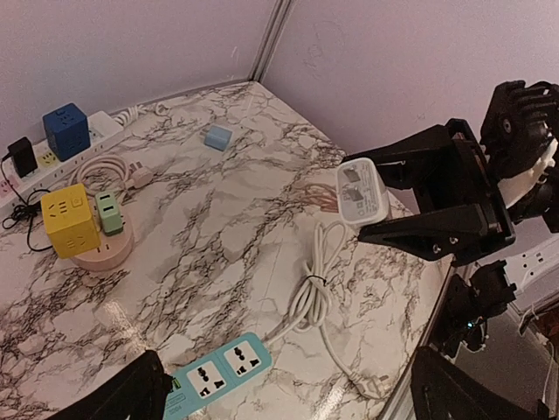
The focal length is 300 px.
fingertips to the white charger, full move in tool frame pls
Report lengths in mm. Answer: Right by 45 mm, up by 22 mm, forward by 96 mm
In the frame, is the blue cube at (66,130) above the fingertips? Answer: Yes
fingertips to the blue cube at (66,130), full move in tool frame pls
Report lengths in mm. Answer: Left by 322 mm, up by 59 mm, forward by 297 mm
